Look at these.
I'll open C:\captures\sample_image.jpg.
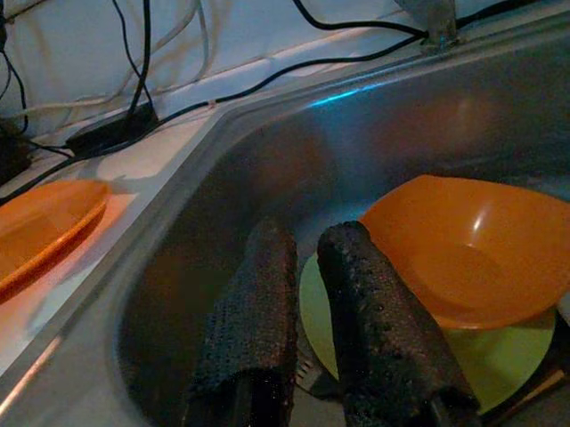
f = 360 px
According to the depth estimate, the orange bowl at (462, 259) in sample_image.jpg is 350 millimeters from the camera.
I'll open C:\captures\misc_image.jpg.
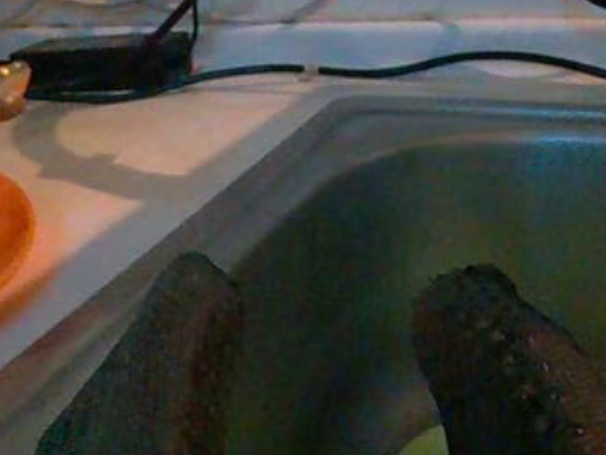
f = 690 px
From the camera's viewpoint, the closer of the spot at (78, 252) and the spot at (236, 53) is the spot at (78, 252).
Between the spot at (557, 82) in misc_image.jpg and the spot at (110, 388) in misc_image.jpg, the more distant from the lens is the spot at (557, 82) in misc_image.jpg.
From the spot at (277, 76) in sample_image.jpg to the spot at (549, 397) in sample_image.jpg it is 422 millimeters.
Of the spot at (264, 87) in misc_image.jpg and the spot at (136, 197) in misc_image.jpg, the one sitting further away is the spot at (264, 87) in misc_image.jpg.
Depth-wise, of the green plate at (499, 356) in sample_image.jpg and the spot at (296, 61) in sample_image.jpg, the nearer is the green plate at (499, 356) in sample_image.jpg.
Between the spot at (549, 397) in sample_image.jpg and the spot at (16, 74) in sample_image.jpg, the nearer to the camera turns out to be the spot at (549, 397) in sample_image.jpg.
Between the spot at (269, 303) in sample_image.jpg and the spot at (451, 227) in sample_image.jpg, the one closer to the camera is the spot at (269, 303) in sample_image.jpg.
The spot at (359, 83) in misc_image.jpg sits 456 millimeters from the camera.
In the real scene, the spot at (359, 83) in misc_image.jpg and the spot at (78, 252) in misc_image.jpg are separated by 247 millimeters, point to point.
